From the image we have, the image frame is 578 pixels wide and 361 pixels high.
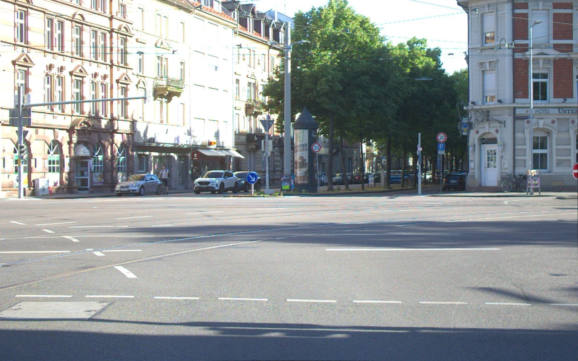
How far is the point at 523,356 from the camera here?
26.8 ft

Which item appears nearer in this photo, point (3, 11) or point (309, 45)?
point (3, 11)

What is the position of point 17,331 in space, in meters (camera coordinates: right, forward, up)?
(-2.27, 8.67, -1.29)

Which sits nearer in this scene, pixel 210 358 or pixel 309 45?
pixel 210 358

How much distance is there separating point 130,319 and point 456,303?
3.55 m

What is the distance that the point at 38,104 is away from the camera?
58222mm

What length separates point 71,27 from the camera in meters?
67.0

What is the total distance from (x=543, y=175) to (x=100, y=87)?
32.4 m

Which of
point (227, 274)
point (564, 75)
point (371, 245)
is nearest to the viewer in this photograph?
point (227, 274)

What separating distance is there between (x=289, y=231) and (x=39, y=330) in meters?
12.6

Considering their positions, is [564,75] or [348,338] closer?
[348,338]

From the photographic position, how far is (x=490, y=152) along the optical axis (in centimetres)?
5933

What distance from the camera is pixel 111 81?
72250 millimetres

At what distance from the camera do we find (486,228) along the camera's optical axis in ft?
73.3

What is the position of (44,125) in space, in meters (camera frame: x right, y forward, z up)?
(-14.83, 63.06, 3.11)

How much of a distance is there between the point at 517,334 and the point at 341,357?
1989 millimetres

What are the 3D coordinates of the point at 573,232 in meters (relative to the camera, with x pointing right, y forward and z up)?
(5.92, 21.32, -1.13)

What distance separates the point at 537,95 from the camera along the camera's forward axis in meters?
57.4

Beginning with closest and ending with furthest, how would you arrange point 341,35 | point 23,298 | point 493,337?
point 493,337 → point 23,298 → point 341,35

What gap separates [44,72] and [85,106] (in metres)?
6.09

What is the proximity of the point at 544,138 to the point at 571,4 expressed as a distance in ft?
24.8

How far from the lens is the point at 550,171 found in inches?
2264

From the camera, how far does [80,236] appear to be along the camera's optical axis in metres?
19.5
